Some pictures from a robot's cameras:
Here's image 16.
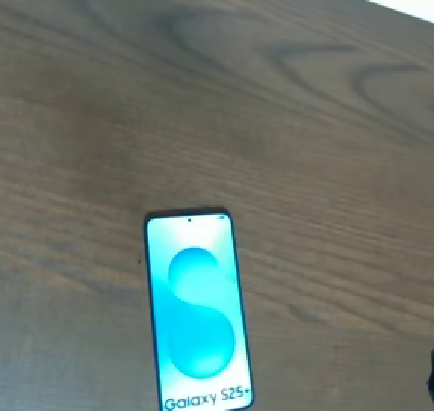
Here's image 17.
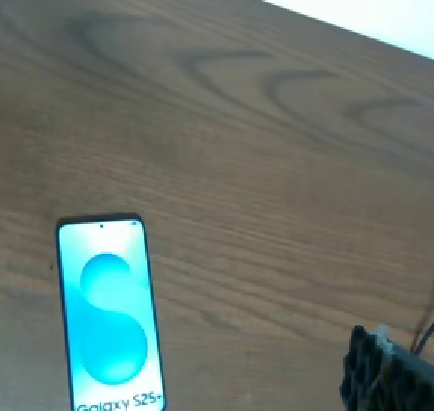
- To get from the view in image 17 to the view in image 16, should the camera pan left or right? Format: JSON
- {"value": "left"}
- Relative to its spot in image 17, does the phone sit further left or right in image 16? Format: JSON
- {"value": "right"}
